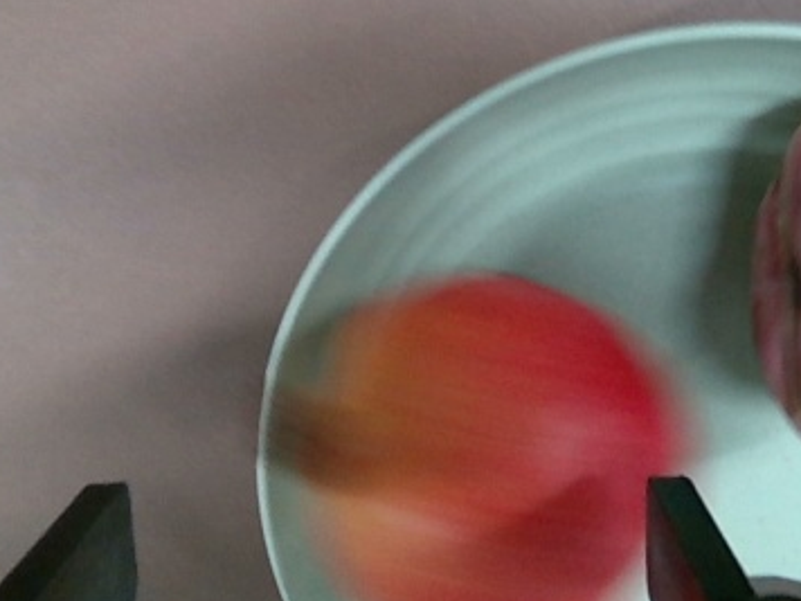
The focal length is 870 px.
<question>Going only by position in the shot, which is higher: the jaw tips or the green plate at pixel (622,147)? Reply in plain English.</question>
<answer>In the shot, the green plate at pixel (622,147) appears higher than the jaw tips.</answer>
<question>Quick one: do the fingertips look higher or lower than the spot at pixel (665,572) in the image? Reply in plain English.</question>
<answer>In the image, the fingertips appear higher than the spot at pixel (665,572).</answer>
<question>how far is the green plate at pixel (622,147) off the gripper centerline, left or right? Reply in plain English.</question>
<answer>For the fingers to line up with the green plate at pixel (622,147), the hand should shift 53 mm to the right.</answer>
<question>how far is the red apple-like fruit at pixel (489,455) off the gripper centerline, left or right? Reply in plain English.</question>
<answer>For the fingers to line up with the red apple-like fruit at pixel (489,455), the hand should shift 19 mm to the right.</answer>
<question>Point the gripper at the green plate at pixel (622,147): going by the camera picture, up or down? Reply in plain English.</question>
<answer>Per the wrist feed, pointing the jaws at the green plate at pixel (622,147) needs a move up.</answer>
